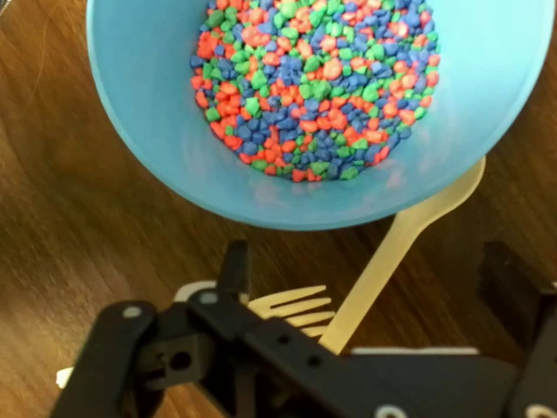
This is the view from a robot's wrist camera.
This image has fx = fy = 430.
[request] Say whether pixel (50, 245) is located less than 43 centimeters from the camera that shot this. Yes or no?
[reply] Yes
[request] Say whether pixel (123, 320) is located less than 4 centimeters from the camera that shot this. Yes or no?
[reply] No
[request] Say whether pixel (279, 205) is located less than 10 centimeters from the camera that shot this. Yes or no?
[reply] No
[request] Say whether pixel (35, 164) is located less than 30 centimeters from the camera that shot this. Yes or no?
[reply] Yes
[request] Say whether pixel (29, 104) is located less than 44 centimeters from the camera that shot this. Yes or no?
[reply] Yes
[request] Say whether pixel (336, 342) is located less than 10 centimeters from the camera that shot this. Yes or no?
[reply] No
